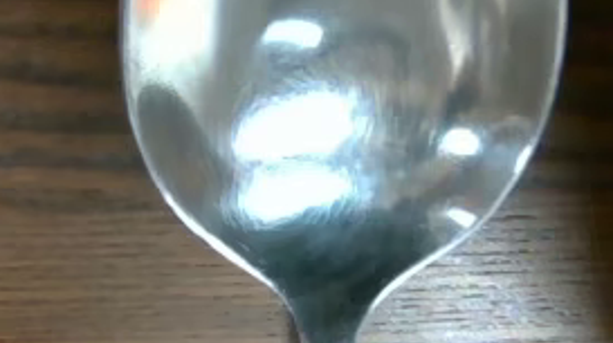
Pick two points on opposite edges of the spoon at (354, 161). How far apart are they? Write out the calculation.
Real size ≈ 4.1 cm
Edge pixels: (147, 161), (526, 161)
Size in pixels = 526 - 147 = 379 px
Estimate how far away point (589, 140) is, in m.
0.08
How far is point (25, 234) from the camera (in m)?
0.09
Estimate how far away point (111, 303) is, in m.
0.10
